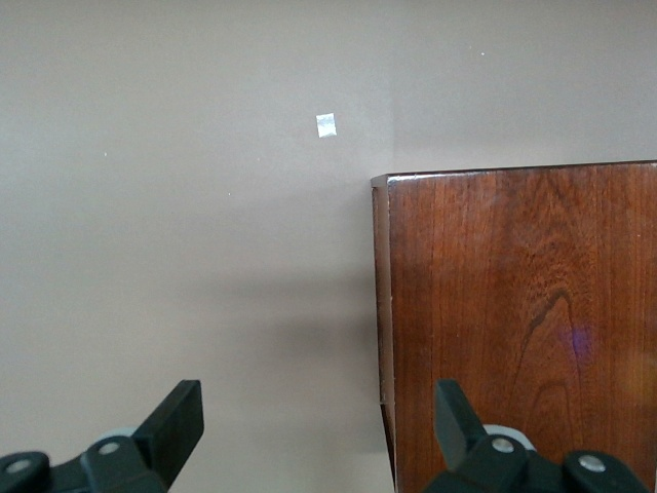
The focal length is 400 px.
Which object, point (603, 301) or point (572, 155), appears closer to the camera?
point (603, 301)

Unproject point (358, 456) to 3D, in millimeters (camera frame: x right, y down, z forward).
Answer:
(43, 324, 623)

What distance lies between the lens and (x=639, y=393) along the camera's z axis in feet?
1.24

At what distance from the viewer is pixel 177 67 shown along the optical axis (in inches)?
21.26

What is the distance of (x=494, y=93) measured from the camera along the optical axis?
537 millimetres

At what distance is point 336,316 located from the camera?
589 millimetres

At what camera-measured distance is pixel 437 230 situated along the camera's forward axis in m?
0.35

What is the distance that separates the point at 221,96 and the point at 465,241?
0.39 m

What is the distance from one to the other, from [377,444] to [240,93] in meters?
0.56

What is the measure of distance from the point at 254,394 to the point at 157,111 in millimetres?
438

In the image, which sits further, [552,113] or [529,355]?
[552,113]

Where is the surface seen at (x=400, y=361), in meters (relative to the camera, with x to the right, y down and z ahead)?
(0.065, 0.104, 0.375)

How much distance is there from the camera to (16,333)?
60.5cm

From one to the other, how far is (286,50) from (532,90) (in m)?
0.34

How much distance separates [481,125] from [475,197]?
0.798ft

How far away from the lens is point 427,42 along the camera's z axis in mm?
528

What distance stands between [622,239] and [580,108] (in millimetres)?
270

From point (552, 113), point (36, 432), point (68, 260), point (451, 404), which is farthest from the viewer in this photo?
point (36, 432)

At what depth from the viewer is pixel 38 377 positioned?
61.5 centimetres

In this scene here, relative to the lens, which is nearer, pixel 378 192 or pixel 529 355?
pixel 529 355

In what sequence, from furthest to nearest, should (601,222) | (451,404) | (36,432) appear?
1. (36,432)
2. (601,222)
3. (451,404)

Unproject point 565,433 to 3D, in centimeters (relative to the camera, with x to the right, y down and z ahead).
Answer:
(22.8, 17.9, 38.5)

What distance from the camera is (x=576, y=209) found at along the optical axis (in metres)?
0.35
